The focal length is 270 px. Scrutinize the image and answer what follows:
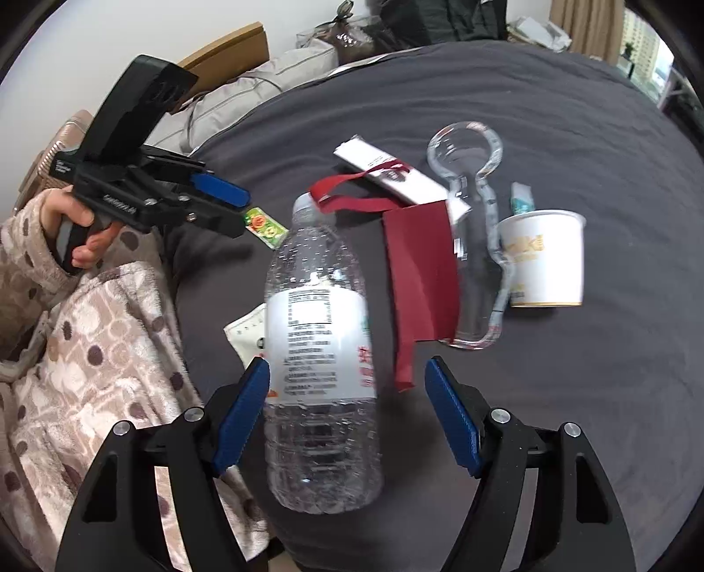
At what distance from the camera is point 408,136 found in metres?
0.24

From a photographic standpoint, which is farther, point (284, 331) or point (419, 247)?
point (419, 247)

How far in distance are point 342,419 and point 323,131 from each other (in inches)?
10.57

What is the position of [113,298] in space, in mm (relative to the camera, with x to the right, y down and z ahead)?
(-225, 3, 190)

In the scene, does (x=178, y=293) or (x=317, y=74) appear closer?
(x=178, y=293)

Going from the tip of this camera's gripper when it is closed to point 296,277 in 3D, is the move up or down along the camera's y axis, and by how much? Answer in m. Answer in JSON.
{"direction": "up", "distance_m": 0.046}

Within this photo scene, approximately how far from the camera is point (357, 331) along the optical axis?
139 mm

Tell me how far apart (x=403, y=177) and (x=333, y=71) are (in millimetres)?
220

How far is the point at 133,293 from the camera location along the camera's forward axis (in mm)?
213

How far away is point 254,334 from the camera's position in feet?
0.65

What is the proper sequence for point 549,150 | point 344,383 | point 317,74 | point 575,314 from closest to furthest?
point 344,383, point 575,314, point 549,150, point 317,74

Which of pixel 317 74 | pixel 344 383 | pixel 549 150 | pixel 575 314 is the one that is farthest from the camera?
pixel 317 74

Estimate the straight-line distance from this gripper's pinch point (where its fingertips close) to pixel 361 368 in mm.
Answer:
7

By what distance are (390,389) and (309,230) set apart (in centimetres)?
11.4

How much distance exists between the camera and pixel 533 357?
15.5 cm

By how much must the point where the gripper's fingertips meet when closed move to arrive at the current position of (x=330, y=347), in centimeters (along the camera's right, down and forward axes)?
(-0.9, -1.1, 0.1)

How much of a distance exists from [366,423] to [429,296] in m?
0.10

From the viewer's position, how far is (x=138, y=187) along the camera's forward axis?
125mm

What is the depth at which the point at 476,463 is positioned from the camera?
0.06 meters

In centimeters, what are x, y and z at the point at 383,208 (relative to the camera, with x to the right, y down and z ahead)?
(2.9, -6.9, 20.8)

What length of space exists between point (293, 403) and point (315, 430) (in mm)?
17

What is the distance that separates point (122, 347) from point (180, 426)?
0.18 metres

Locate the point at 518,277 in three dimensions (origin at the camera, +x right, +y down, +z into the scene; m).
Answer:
(0.106, -0.011, 0.143)

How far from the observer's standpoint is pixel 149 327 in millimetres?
210

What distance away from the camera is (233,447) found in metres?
0.07

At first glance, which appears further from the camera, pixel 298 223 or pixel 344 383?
pixel 298 223

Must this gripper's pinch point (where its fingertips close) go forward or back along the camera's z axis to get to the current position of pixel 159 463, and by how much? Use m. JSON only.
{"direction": "back", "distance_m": 0.073}
